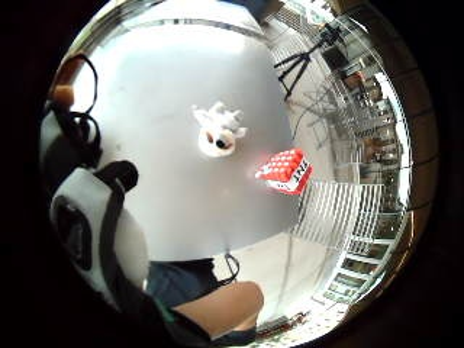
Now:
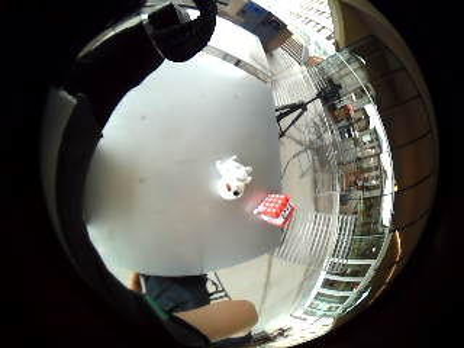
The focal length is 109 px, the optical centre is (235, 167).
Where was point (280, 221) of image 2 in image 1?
[293, 186]
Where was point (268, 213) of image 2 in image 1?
[276, 176]
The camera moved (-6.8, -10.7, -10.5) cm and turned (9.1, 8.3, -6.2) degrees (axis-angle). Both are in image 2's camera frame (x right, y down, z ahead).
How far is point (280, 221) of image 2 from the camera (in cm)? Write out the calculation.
In image 1: (293, 186)
Lens distortion: too large to triangulate
Depth by eye ≈ 39.6 cm
